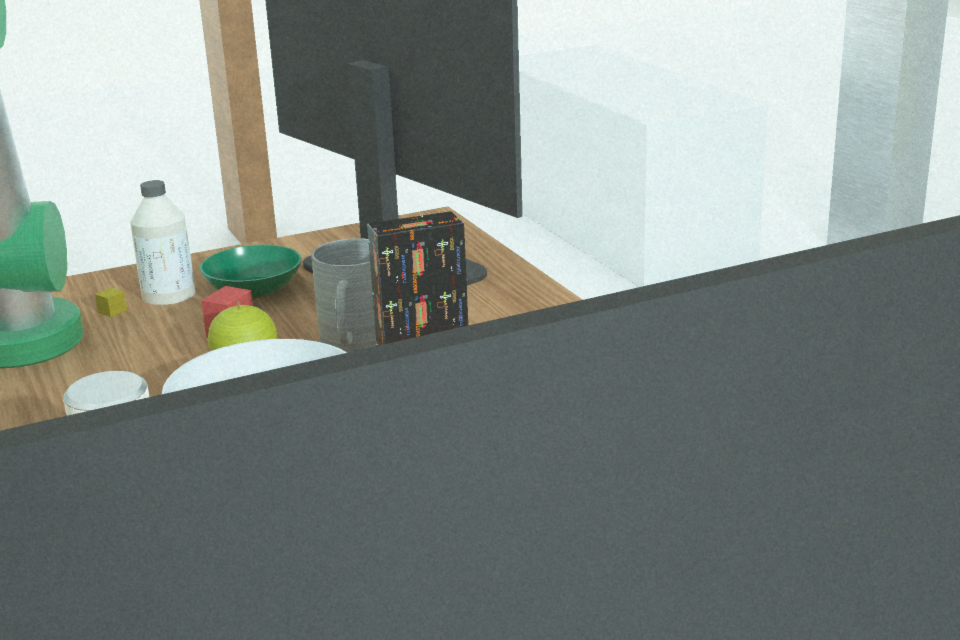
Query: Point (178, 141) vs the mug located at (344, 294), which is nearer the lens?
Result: the mug located at (344, 294)
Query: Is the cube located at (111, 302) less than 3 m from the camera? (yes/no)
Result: yes
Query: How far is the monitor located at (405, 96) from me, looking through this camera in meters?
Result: 1.51 m
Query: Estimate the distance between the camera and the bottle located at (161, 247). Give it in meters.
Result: 1.55 m
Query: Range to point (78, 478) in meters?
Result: 0.60 m
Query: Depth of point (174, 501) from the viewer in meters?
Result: 0.63 m
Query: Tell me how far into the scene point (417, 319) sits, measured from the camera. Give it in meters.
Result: 1.25 m
